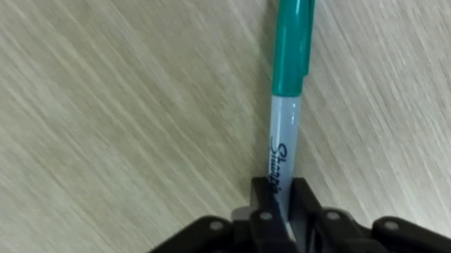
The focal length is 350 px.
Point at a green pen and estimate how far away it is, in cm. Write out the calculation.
Position in the image: (286, 104)
Endpoints: (271, 102), (301, 105)
Span in the image = √((301 - 271)² + (105 - 102)²) = 30 px
Physical span ≈ 1.3 cm
Depth = focal length · physical span / span in the image = 350 · 1.3 / 30 = 15.2 cm
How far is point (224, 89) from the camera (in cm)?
15.7
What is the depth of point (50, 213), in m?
0.169
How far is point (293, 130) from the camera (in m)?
0.154
